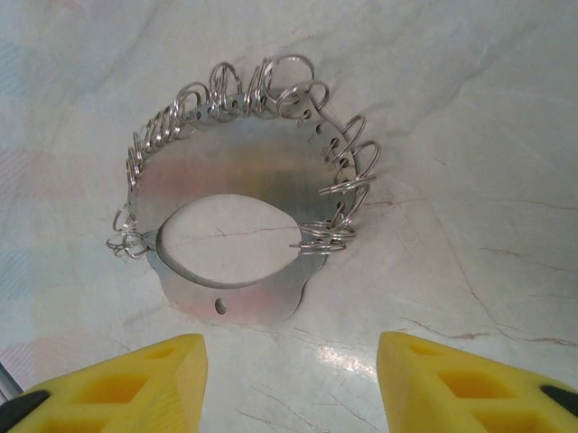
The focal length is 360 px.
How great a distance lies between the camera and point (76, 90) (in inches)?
12.02

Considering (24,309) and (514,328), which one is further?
(24,309)

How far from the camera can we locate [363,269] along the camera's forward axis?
14.4cm

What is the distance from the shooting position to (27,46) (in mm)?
374

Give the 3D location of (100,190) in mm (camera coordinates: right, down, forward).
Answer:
(-149, -22, 285)

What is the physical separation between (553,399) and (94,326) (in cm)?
33.0

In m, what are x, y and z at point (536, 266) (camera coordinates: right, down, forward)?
(0.077, 0.015, 0.108)

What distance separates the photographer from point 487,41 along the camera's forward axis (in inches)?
4.46

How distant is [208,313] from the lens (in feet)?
0.672

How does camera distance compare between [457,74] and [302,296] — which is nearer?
[457,74]

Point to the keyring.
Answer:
(244, 171)

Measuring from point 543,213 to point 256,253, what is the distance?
0.397 ft

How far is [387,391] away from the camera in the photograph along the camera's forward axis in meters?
0.085

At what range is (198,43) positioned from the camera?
20.1 centimetres

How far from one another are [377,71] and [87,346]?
0.329 metres

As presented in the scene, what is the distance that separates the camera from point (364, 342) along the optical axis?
145mm

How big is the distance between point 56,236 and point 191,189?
8.87 inches
